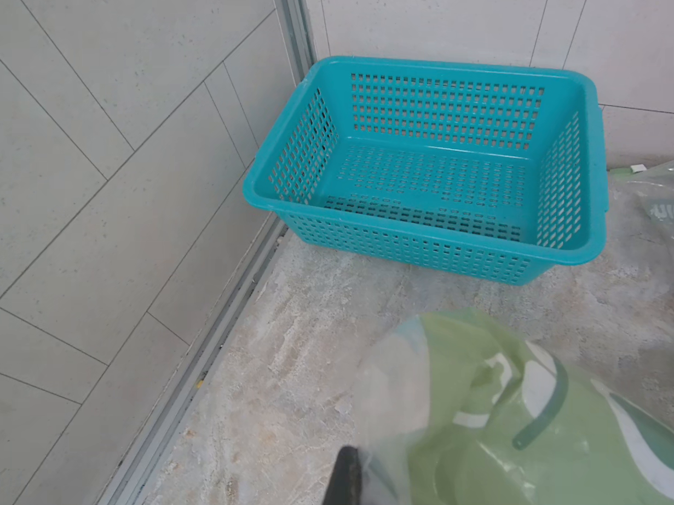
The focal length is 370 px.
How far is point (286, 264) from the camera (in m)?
0.446
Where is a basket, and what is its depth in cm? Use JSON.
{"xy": [432, 164], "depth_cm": 51.1}
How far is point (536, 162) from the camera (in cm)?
48.5
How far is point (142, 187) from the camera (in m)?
0.339
